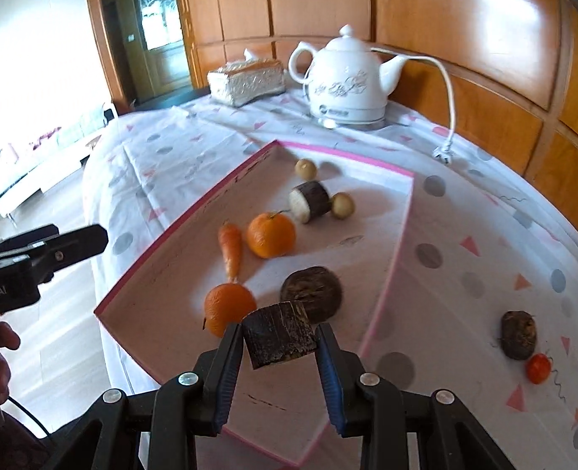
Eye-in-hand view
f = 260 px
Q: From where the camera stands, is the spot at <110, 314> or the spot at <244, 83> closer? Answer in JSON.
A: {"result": "spot at <110, 314>"}
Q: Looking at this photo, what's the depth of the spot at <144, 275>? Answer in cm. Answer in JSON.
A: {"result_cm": 20}
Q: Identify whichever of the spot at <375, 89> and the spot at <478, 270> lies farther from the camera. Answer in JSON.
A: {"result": "spot at <375, 89>"}
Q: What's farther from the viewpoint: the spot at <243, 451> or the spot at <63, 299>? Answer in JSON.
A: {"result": "spot at <63, 299>"}
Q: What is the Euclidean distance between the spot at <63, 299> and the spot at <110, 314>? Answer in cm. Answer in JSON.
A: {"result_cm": 113}
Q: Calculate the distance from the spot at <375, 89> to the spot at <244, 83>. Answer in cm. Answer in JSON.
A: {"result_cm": 32}
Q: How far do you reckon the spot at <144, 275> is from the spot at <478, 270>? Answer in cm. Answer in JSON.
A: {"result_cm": 32}
